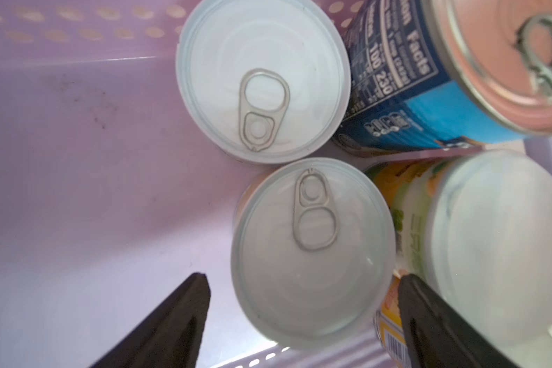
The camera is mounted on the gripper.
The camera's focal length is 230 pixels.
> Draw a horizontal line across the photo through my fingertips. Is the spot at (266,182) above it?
Yes.
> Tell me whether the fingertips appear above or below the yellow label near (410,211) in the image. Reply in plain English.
The fingertips appear below the yellow label near (410,211) in the image.
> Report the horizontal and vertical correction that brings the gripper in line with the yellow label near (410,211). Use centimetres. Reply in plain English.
That's 5.0 centimeters to the right and 1.7 centimeters up.
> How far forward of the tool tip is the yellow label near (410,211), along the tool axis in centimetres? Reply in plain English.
About 2.4 centimeters along the axis.
